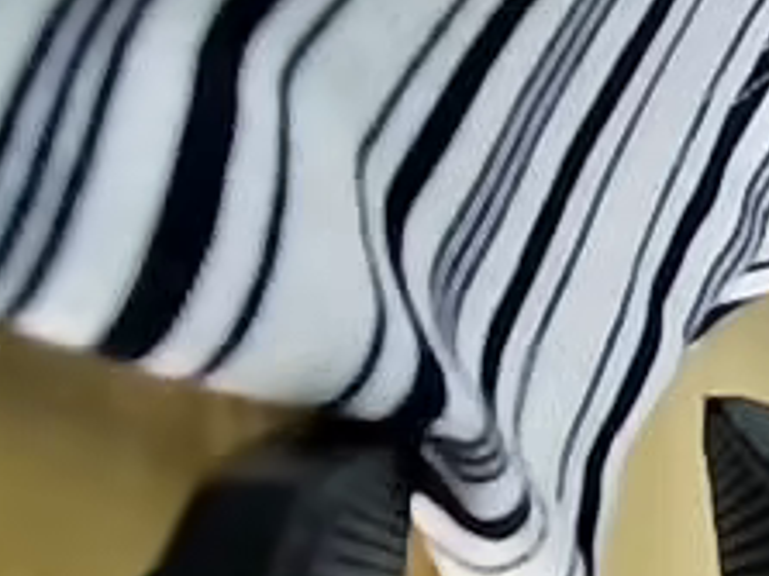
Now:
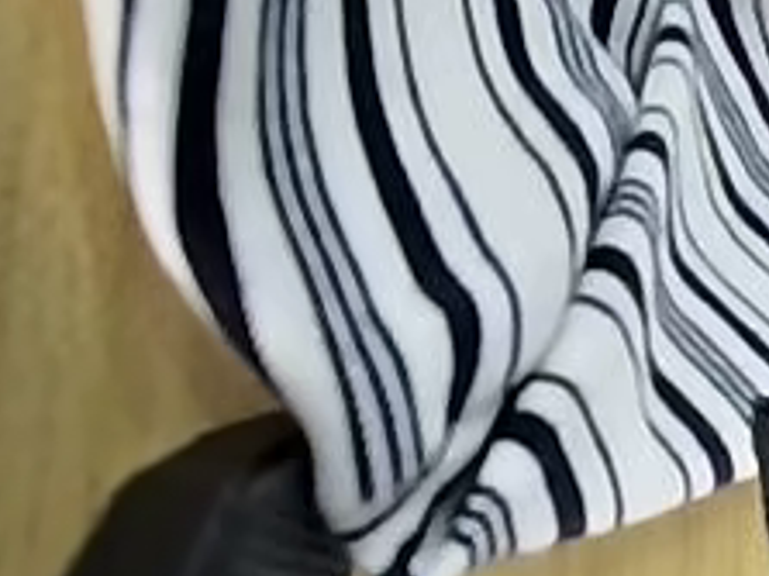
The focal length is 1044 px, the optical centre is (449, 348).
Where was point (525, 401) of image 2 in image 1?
moved
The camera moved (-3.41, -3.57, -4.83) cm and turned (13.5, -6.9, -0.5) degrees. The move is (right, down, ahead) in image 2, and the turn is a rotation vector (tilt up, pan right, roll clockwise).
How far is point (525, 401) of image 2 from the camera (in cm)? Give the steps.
Same point in image 1: it moved, so can't triangulate
Estimated depth ≈ 11.2 cm
